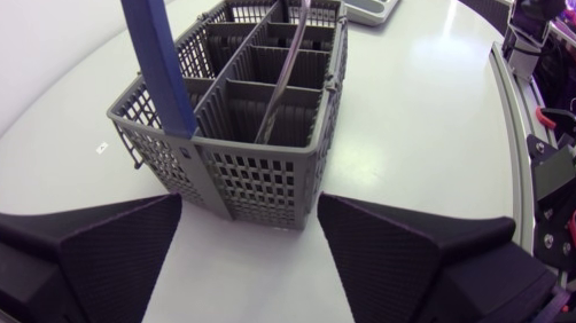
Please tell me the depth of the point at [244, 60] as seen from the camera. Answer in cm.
Roughly 19.6 cm.

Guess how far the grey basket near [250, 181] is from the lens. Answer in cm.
Roughly 15.9 cm.

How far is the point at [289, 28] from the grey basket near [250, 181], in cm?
Roughly 16.2 cm.

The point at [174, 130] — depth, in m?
Roughly 0.130 m.

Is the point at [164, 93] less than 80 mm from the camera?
No.

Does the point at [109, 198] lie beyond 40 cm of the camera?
No.

